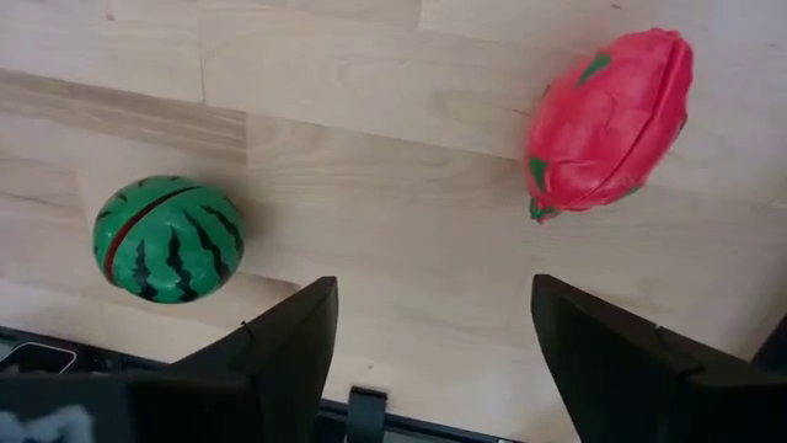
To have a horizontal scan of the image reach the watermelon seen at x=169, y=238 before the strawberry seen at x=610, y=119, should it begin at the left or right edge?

left

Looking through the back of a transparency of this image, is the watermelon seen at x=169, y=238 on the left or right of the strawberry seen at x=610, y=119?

right

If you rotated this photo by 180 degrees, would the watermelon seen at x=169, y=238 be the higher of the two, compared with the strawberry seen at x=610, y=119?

yes

